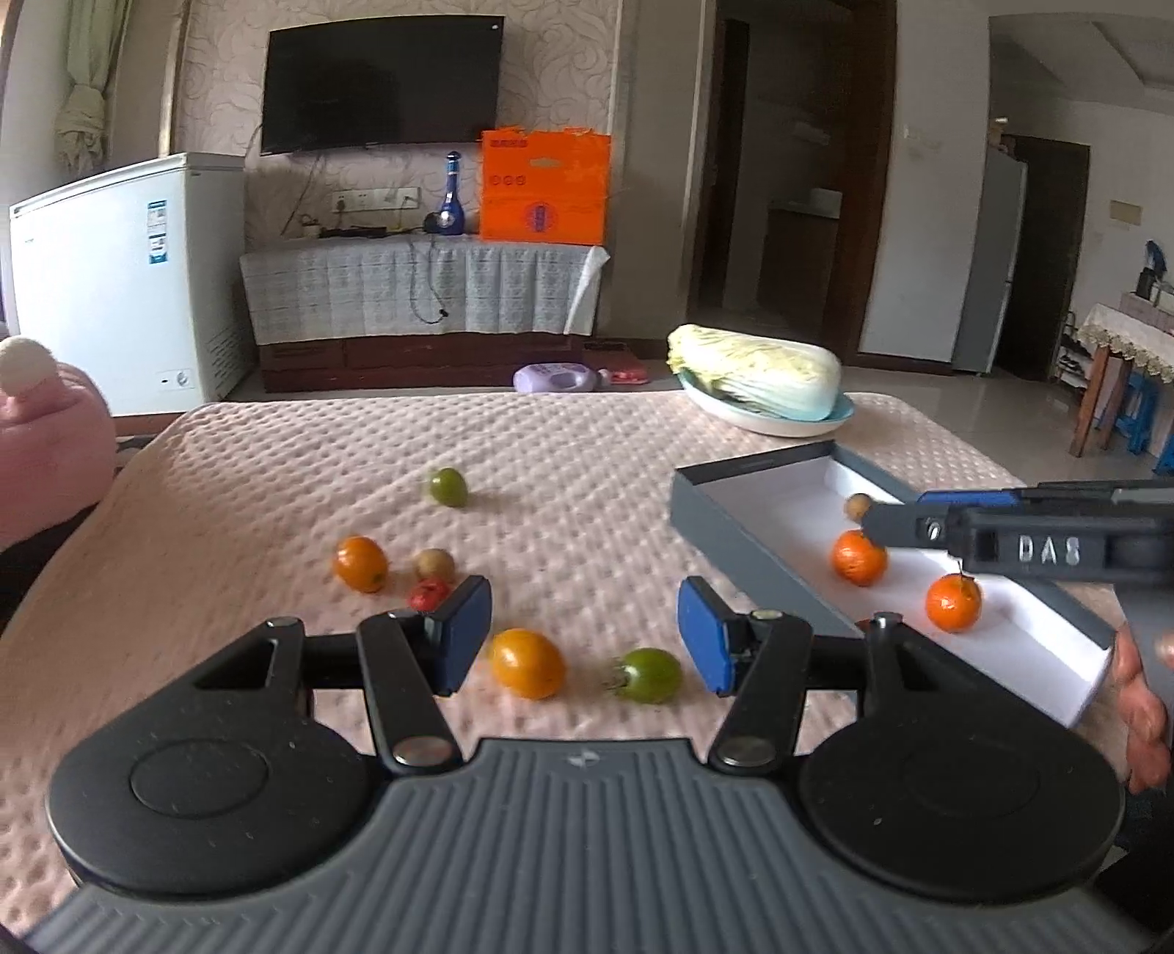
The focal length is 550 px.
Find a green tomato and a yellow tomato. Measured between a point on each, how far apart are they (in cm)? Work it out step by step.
Green tomato: at (648, 676), depth ≈ 24.1 cm
Yellow tomato: at (527, 663), depth ≈ 23.7 cm
Offset in the image plane ≈ 5.7 cm
Depth offset = 24.1 - 23.7 = 0.4 cm
Distance = √(offset in the image plane² + depth offset²) = √(5.7² + 0.4²) = 5.7 cm
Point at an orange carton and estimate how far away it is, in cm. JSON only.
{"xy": [545, 188], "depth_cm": 158.7}
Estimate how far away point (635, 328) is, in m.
2.288
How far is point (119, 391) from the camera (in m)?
1.322
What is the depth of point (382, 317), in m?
1.673
